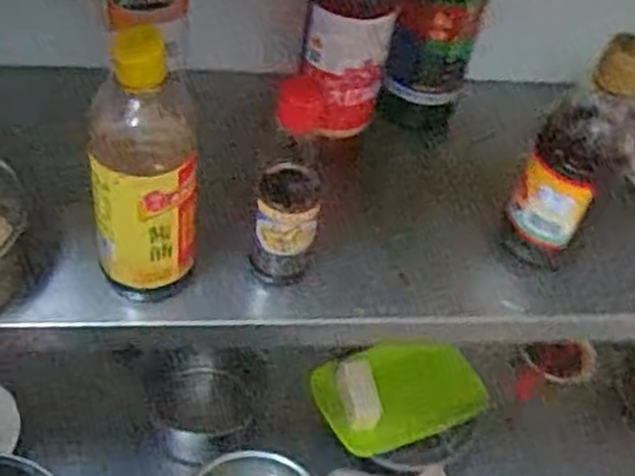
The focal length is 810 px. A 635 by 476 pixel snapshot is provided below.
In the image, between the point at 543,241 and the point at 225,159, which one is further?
the point at 225,159

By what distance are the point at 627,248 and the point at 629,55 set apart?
8.68 inches

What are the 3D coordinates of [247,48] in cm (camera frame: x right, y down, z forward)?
(-6.4, -17.3, 73.3)

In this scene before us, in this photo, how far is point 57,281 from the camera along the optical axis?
565mm

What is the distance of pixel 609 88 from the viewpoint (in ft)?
1.776

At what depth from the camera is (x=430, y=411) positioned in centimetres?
85.4

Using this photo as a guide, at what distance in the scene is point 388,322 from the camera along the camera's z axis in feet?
2.002

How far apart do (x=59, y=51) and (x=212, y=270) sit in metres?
0.266

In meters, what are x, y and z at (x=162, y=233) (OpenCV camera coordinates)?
(-0.101, -0.003, 0.526)

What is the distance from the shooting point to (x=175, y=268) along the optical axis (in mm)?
562

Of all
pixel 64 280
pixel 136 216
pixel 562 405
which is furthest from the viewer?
pixel 562 405

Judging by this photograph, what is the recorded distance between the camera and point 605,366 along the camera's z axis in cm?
106.5

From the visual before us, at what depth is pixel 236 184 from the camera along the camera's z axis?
2.701ft

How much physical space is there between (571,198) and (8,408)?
64.5 cm

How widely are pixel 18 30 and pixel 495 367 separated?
0.683m

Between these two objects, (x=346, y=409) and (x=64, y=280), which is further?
(x=346, y=409)

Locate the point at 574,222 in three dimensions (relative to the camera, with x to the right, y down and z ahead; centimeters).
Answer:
(19.0, -1.2, 60.6)

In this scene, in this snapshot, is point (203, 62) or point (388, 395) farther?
point (388, 395)

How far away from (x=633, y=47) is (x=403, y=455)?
517 millimetres

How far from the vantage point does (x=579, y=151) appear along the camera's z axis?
22.85 inches

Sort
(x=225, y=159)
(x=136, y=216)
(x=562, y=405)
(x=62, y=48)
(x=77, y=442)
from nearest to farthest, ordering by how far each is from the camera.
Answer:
(x=136, y=216) → (x=62, y=48) → (x=225, y=159) → (x=77, y=442) → (x=562, y=405)

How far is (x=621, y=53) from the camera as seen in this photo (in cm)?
53.0

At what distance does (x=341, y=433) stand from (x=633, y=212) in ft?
1.176
